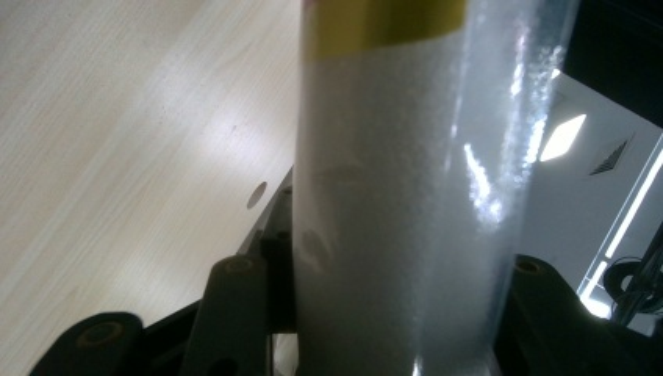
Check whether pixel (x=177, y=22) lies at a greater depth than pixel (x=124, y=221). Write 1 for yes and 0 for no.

0

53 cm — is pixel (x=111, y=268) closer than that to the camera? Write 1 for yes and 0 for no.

1

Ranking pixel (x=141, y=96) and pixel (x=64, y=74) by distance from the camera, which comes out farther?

pixel (x=141, y=96)

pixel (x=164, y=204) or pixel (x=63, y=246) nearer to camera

pixel (x=63, y=246)

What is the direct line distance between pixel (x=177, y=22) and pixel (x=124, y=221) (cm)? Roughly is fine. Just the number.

14

